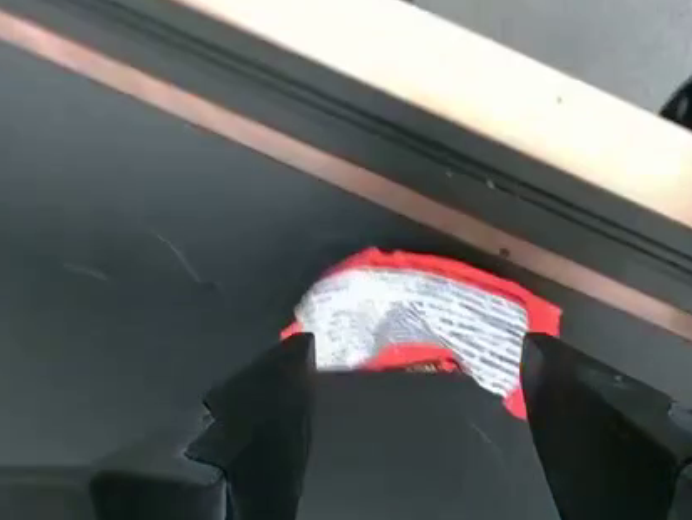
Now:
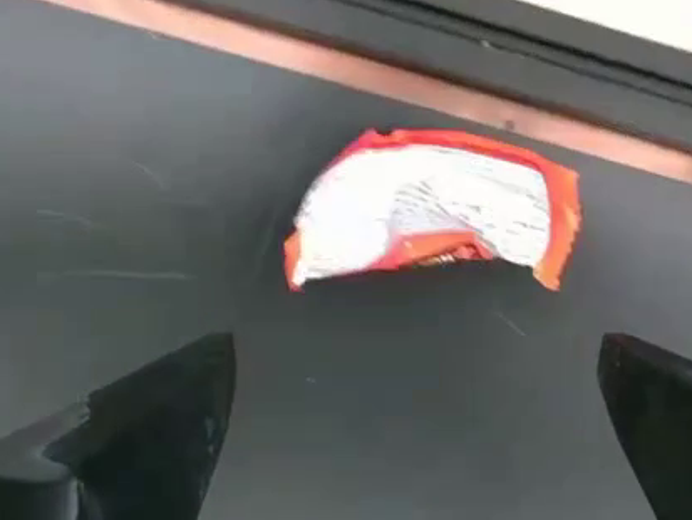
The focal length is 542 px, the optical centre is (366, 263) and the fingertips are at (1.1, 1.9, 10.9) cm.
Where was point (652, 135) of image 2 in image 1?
[637, 284]
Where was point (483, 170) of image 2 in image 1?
[470, 301]
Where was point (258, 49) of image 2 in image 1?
[295, 156]
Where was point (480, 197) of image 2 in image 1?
[464, 325]
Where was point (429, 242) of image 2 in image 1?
[415, 352]
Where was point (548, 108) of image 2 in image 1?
[543, 246]
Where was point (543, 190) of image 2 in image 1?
[524, 326]
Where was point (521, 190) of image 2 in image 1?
[503, 324]
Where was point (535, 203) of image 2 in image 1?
[514, 338]
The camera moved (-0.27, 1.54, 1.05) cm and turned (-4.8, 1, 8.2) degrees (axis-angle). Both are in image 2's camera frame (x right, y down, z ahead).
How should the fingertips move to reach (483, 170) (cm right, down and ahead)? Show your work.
In image 1: (470, 301)
Lens distortion: small
With the camera's turn undone = (470, 301) rotated by (4.8, -1, -8.2) degrees = (461, 241)
Disparity in y = 241 - 170 = 71 px
Pixels from centre = 241 - 263 = -22 px
Depth = (focal length * move down - pixels from centre * move ahead) / disparity = (542 * 1.54 - (-22) * 1.05) / 71 = (834.68 - (-23.1)) / 71 = 857.78 / 71 = 12.1 cm
Right of the camera = (x - centre x) * depth / focal length = (483 - 366) * 12.1 / 542 = 2.6 cm
Down from the camera = (y - centre y) * depth / focal length = (170 - 263) * 12.1 / 542 = -2.1 cm
From the fingertips = (right, down, depth) - fingertips = (2.6, -2.1, 12.1) - (1.1, 1.9, 10.9) = (1.5, -4.0, 1.2) cm
Is that point where the fingertips would close? no
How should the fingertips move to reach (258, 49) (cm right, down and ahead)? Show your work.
In image 1: (295, 156)
Lens distortion: small
With the camera's turn undone = (295, 156) rotated by (4.8, -1, -8.2) degrees = (266, 120)
Disparity in y = 120 - 49 = 71 px
Pixels from centre = 120 - 263 = -143 px
Depth = (focal length * move down - pixels from centre * move ahead) / disparity = (542 * 1.54 - (-143) * 1.05) / 71 = (834.68 - (-150.15)) / 71 = 984.83 / 71 = 13.9 cm
Right of the camera = (x - centre x) * depth / focal length = (258 - 366) * 13.9 / 542 = -2.8 cm
Down from the camera = (y - centre y) * depth / focal length = (49 - 263) * 13.9 / 542 = -5.5 cm
From the fingertips = (right, down, depth) - fingertips = (-2.8, -5.5, 13.9) - (1.1, 1.9, 10.9) = (-3.9, -7.4, 3.0) cm
Is that point where the fingertips would close? no
